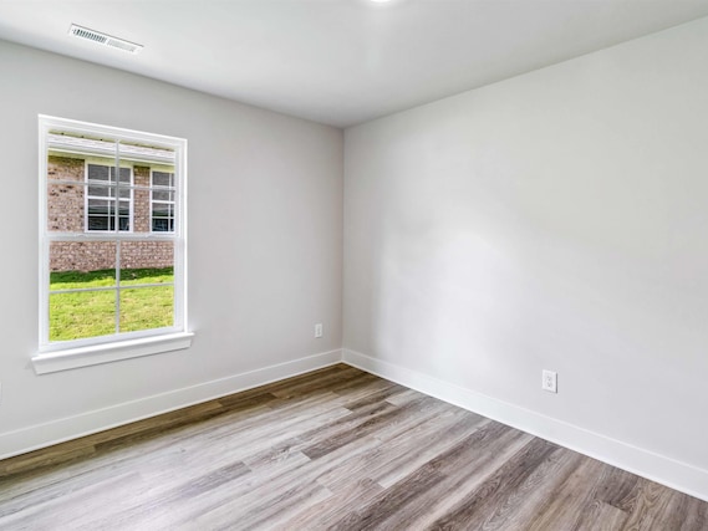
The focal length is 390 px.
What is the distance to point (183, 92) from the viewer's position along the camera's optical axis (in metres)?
2.93

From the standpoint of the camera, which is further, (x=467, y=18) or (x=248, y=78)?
(x=248, y=78)

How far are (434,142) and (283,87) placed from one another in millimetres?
1289

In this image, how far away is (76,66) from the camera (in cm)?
247

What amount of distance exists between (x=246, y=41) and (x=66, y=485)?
2649 millimetres

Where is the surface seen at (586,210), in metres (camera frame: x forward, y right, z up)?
(2.42, 1.45, 0.34)

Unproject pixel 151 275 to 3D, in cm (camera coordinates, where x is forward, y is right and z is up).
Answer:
(292, -154, -8)

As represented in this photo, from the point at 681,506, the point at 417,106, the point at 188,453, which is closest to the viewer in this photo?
the point at 681,506

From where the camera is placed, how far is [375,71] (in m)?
2.64

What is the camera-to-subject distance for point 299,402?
3125 millimetres

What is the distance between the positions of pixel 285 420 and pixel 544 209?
234cm

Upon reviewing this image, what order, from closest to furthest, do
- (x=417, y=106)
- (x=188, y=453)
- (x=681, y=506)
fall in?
(x=681, y=506) → (x=188, y=453) → (x=417, y=106)

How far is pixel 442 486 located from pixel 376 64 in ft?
8.45

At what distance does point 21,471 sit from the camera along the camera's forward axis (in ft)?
7.08

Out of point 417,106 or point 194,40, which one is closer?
point 194,40

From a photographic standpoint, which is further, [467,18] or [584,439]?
[584,439]

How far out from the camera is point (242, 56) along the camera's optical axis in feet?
7.95

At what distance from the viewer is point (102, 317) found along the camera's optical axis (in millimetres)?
2715

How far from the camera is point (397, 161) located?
11.6 ft

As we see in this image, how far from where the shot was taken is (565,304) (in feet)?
8.27

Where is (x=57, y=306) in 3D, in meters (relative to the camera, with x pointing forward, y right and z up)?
(2.53, -1.95, -0.27)

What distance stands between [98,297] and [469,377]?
2792mm

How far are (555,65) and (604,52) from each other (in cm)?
27
